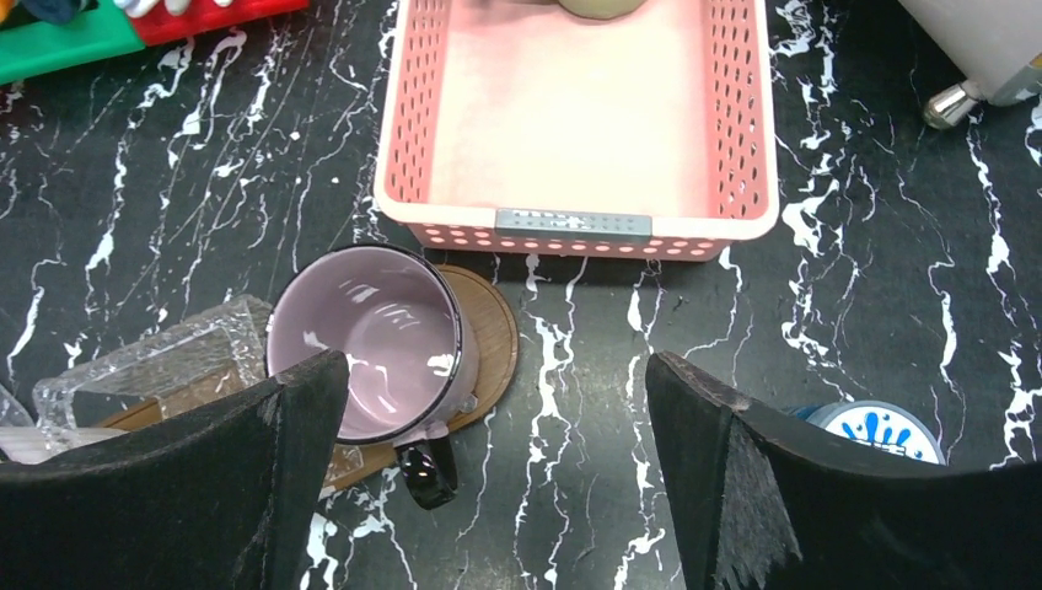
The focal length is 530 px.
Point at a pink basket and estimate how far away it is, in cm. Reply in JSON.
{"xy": [576, 134], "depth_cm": 37.4}
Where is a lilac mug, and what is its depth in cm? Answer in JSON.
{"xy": [366, 304], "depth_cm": 28.9}
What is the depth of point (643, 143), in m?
0.37
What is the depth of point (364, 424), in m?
0.27
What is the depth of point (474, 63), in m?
0.39
